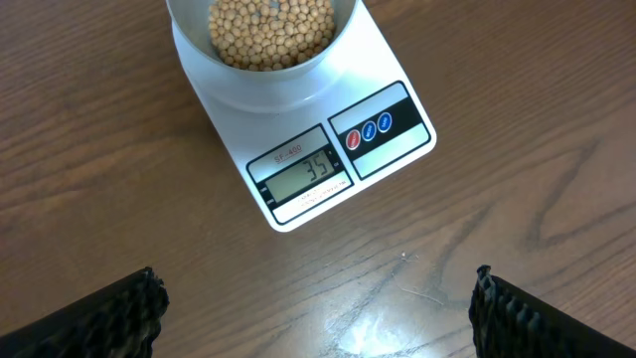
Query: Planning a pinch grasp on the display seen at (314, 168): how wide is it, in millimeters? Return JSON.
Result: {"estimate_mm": 19}
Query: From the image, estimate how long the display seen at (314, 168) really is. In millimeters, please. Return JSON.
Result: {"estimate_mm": 52}
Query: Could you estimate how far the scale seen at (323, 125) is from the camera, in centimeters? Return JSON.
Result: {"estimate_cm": 25}
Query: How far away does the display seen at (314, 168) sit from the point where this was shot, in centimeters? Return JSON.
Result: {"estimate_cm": 25}
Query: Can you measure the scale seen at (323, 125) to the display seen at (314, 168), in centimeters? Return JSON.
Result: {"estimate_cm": 3}
